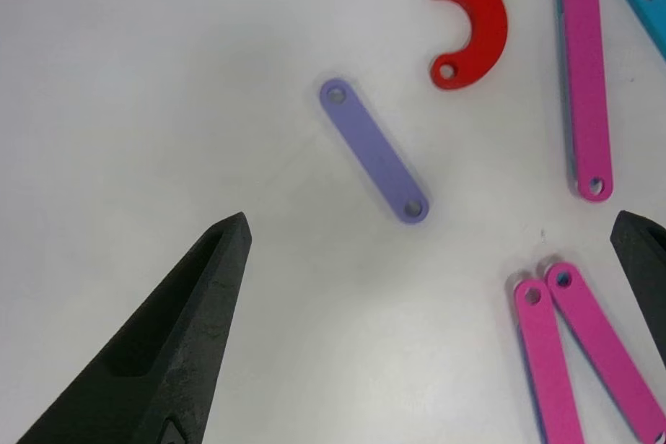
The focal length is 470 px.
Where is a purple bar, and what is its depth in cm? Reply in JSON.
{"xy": [372, 149], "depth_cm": 24.5}
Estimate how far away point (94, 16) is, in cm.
23.4
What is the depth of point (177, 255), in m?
0.239
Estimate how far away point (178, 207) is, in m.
0.239
